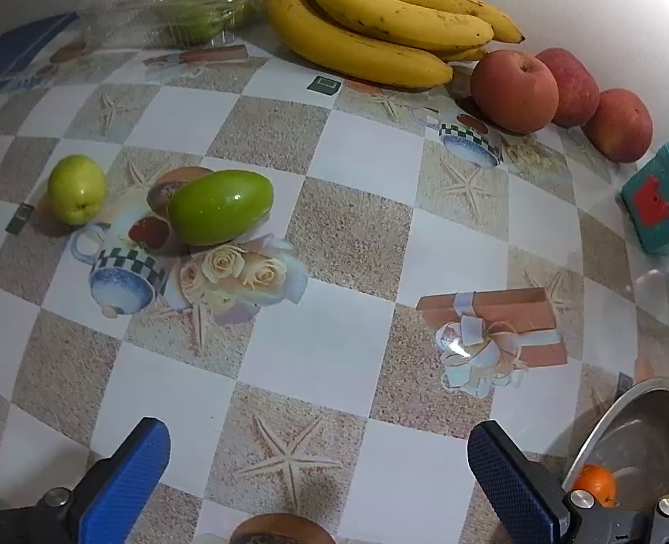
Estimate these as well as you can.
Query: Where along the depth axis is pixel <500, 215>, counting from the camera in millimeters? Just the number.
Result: 218
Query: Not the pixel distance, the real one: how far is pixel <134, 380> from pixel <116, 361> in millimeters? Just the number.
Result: 15
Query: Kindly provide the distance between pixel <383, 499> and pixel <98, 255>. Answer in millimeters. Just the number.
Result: 205
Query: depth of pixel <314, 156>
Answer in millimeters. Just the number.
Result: 215
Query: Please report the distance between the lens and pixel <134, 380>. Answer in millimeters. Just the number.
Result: 154
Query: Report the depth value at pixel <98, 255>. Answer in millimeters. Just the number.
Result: 177
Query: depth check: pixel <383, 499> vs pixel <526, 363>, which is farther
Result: pixel <526, 363>
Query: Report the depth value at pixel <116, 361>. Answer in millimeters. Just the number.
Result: 156
